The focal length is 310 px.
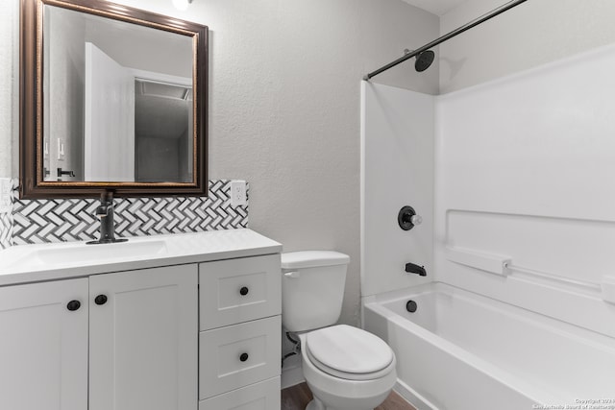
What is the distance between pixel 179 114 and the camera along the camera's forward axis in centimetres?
149

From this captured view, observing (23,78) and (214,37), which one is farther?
(214,37)

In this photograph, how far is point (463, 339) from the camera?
206 centimetres

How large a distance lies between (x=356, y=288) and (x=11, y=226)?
1784mm

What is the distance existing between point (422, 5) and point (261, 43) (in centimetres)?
138

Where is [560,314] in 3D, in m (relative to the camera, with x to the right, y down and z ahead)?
(1.39, 0.60, 1.68)

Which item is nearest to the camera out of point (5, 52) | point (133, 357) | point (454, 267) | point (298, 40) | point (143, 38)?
point (133, 357)

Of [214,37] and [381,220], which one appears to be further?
[381,220]

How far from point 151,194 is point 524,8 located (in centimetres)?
243

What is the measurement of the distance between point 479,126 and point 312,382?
189 cm

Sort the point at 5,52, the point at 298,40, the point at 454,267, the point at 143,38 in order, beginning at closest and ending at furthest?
the point at 5,52, the point at 143,38, the point at 298,40, the point at 454,267

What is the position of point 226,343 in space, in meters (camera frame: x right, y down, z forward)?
(-0.30, 0.51, 1.13)

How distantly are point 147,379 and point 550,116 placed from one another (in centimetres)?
228

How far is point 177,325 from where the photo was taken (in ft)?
3.42

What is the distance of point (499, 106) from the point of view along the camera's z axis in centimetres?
197

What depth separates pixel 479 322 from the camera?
79.0 inches

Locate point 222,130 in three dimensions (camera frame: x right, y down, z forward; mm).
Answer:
(-441, -389, 1585)

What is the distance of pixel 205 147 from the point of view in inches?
60.4

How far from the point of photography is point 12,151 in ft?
3.92

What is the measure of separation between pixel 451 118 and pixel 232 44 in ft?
5.31

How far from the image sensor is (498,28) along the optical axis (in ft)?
6.68

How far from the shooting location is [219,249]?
1.15 metres

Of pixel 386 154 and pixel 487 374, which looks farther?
pixel 386 154
